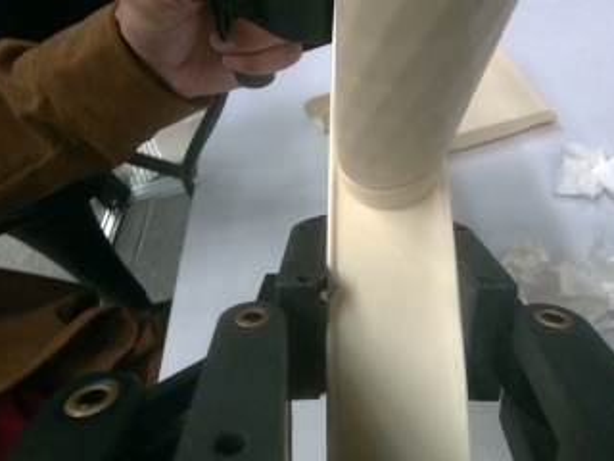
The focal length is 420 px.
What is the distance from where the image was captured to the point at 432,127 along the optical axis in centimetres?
7.0

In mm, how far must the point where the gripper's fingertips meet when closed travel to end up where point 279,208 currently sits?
232

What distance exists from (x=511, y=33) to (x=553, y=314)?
391mm

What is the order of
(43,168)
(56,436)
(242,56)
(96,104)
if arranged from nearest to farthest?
(56,436) < (242,56) < (96,104) < (43,168)

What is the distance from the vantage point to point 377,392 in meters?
0.078

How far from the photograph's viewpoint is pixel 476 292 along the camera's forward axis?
0.076 meters

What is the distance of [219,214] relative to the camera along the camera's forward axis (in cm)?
36.0

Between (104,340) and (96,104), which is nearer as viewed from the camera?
(96,104)

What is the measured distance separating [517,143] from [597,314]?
0.452 feet

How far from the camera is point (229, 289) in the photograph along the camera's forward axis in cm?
30.6

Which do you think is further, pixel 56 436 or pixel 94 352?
pixel 94 352

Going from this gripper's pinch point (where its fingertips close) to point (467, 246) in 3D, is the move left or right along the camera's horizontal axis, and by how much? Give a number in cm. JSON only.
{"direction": "right", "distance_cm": 1.9}

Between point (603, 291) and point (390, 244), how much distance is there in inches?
7.38

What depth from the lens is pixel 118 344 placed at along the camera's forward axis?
372 millimetres

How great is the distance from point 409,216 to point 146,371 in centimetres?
34.7

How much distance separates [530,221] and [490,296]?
20.5 cm

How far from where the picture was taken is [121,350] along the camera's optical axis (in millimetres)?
367

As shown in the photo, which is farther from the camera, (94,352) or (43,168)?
(94,352)

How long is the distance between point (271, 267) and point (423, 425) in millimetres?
234

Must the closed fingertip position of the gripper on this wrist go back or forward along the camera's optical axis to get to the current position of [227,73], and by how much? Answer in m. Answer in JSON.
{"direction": "forward", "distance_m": 0.133}

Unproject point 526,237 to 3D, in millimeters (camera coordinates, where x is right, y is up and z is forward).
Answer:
(135, -4, 246)

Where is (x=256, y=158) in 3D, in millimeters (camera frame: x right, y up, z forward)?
(-46, 67, 390)

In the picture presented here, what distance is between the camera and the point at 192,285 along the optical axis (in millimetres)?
321

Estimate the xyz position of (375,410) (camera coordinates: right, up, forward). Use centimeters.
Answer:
(1.3, -3.4, 7.7)

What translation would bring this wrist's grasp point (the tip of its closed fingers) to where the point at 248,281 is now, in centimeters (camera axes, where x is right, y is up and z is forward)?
(-5.9, -2.8, 19.3)

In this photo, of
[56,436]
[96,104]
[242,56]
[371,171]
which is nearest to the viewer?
[56,436]

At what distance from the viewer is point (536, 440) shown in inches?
2.49
